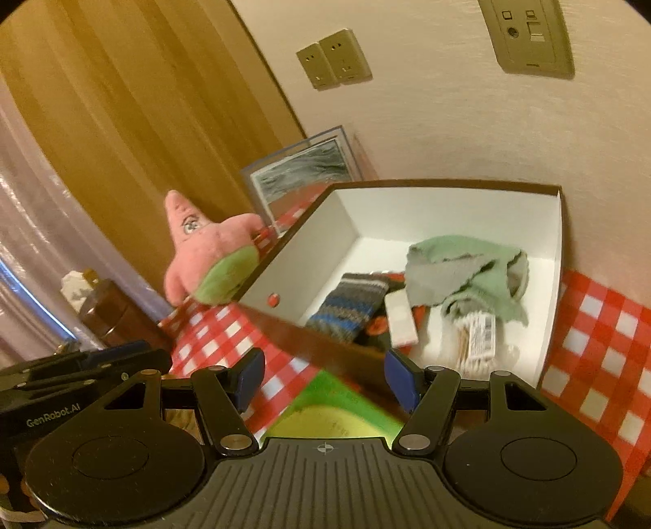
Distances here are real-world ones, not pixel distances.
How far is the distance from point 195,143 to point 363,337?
0.513 meters

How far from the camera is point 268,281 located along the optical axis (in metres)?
0.403

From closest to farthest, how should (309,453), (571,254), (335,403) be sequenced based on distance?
(309,453) → (335,403) → (571,254)

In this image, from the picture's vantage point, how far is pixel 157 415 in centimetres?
6.1

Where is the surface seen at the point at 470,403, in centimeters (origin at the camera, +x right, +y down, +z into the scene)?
(4.5, 3.8, 8.1)

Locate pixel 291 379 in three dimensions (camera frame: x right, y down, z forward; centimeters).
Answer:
(-4.5, 13.0, 39.3)

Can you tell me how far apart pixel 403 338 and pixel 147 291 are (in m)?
0.575

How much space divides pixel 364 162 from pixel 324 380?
17.60 inches

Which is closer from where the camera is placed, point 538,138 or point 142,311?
point 538,138

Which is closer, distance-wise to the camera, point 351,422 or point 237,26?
point 351,422

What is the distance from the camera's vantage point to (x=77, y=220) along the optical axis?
3.500 feet

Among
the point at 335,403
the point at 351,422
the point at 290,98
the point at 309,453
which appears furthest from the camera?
the point at 290,98

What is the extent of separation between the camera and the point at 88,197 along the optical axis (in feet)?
1.528

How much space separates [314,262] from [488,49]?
37.7 centimetres

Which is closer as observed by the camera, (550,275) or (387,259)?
(550,275)

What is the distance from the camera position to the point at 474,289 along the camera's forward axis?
31.6 cm

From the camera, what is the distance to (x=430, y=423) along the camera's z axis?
0.063 meters

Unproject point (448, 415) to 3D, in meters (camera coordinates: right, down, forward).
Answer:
(0.031, 0.034, 0.067)

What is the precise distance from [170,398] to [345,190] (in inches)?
16.79

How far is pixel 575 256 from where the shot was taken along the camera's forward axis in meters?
0.286

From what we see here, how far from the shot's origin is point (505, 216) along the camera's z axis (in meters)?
0.320

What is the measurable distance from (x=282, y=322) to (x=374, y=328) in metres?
0.124

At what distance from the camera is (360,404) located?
0.240 meters
